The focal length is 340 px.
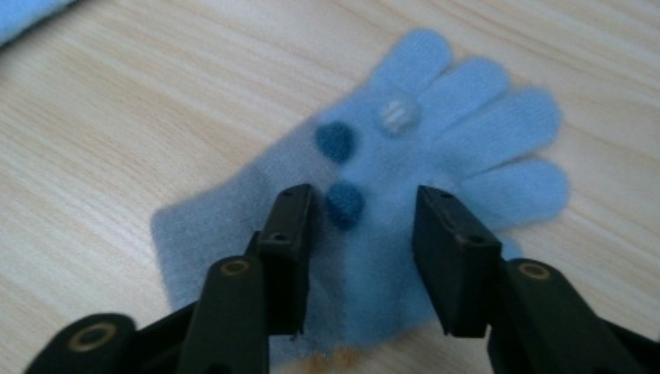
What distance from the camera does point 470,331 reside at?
0.222 feet

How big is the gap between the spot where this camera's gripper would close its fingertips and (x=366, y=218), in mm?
27

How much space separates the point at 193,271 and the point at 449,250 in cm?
6.4

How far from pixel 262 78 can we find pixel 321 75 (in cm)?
2.1

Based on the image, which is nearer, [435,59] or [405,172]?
[405,172]

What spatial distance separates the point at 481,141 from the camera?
9.1 cm

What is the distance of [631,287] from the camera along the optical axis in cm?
10.7

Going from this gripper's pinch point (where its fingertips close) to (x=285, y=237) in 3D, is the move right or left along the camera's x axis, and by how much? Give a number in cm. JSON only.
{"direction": "left", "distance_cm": 1.8}

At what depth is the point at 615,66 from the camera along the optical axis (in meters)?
0.117

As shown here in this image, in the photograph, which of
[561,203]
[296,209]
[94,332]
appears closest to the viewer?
[94,332]

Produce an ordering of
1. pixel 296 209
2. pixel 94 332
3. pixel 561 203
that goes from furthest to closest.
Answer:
pixel 561 203
pixel 296 209
pixel 94 332

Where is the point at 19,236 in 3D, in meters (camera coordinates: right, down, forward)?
(-0.107, 0.017, 0.116)

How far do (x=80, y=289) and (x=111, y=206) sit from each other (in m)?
0.029

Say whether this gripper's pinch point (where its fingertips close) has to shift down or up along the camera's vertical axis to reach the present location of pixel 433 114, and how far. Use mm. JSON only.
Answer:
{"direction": "up", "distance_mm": 27}

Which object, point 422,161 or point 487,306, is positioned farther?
point 422,161

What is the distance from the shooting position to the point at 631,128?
114 mm

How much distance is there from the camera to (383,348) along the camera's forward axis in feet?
0.309

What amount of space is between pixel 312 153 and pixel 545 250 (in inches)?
3.26

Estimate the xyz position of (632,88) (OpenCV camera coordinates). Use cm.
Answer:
(10.4, -3.4, 11.5)

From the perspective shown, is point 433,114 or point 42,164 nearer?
point 433,114

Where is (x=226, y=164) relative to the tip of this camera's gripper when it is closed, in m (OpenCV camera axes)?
(-0.044, -0.014, 0.005)

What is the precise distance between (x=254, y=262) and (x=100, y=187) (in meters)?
0.084

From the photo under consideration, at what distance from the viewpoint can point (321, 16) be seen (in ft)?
0.405

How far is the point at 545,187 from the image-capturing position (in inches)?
3.84

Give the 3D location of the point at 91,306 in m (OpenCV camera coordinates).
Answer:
(-0.080, 0.040, 0.112)

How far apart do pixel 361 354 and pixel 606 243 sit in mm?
88

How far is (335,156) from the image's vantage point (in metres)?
0.087
